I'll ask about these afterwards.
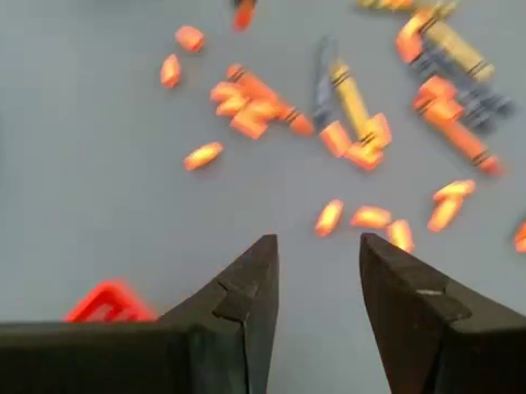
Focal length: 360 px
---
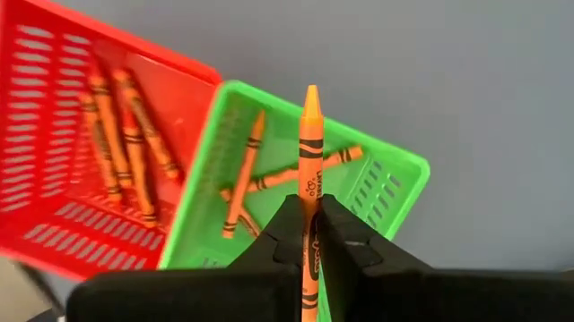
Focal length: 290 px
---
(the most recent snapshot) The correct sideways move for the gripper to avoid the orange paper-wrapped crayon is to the right.
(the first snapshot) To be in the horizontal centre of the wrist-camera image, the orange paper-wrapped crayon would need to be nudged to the left.
